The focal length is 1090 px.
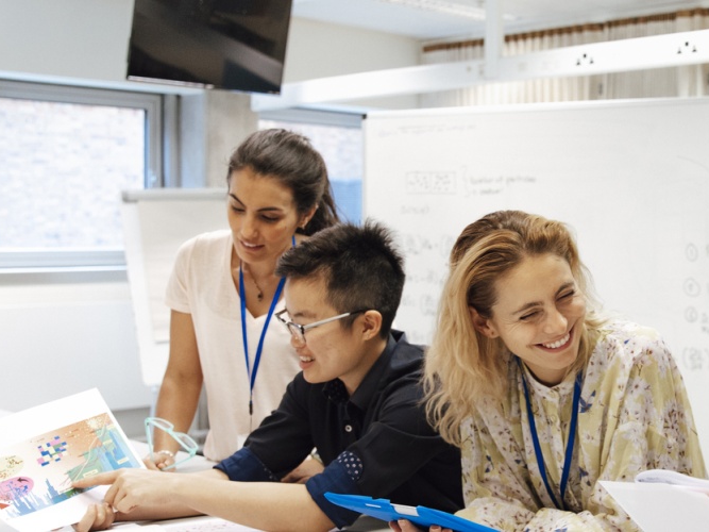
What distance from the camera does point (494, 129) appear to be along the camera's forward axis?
4.26m

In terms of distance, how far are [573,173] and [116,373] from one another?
284 cm

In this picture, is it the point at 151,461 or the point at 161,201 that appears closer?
the point at 151,461

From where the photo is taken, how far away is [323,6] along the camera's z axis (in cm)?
601

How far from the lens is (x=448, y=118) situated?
4.44 metres

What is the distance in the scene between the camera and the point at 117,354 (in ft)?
19.1

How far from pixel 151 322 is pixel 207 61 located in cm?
217

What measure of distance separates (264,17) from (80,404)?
5.16 ft

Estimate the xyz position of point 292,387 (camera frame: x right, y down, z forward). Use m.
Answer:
(-0.11, 0.23, 2.09)

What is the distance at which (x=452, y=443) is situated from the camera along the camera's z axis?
5.69ft

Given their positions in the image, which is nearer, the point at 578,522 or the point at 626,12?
the point at 578,522

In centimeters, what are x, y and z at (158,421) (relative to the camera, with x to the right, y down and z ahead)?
(-39, 32, 236)

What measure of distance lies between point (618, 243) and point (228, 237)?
1.82 metres

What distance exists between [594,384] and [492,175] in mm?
2713

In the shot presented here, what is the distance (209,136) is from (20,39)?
3.42 feet

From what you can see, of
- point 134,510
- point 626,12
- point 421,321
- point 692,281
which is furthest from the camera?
point 626,12

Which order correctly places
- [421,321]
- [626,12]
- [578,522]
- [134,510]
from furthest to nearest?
[626,12] > [421,321] > [134,510] > [578,522]

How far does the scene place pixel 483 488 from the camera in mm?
1714

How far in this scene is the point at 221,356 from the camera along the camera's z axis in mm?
2489

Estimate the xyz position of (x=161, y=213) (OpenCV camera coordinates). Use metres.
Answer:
(-0.87, -0.24, 5.26)

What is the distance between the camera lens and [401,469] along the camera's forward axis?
5.83 ft

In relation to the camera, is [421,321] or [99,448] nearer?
[99,448]

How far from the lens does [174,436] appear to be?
232cm
